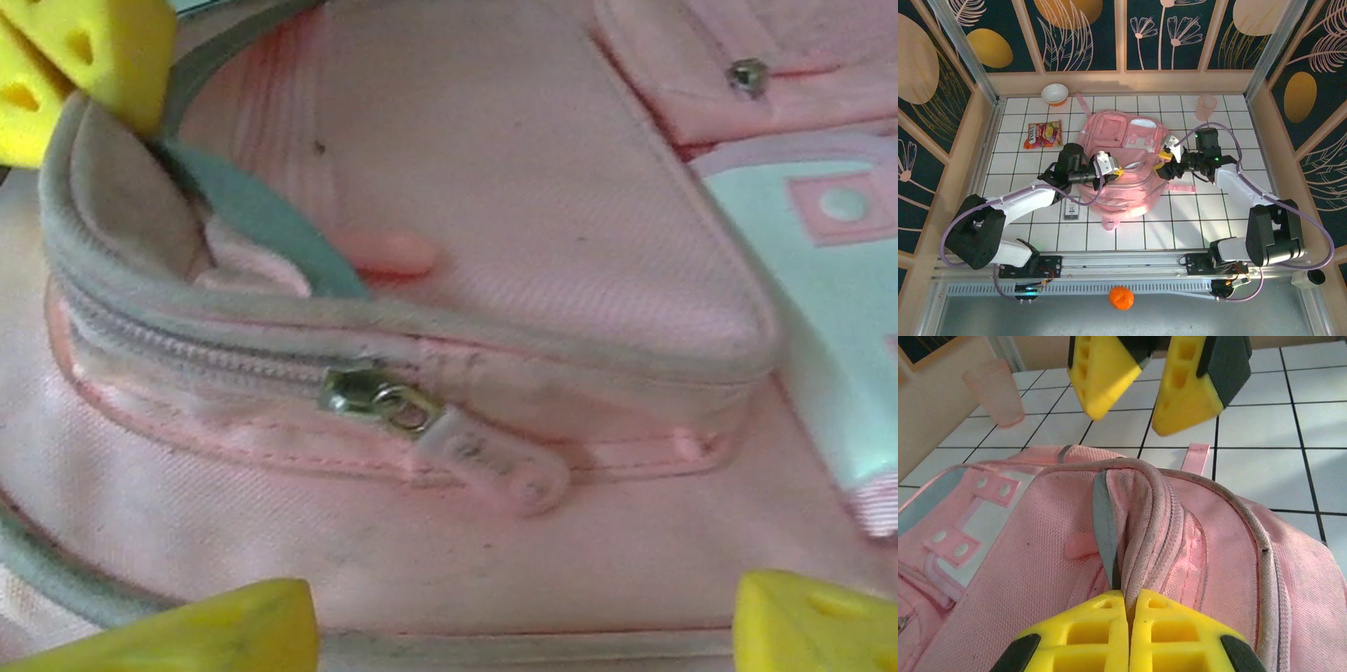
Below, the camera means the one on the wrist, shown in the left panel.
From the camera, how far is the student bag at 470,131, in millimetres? 216 millimeters
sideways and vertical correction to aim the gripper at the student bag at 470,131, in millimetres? left: 13 millimeters / up: 31 millimeters
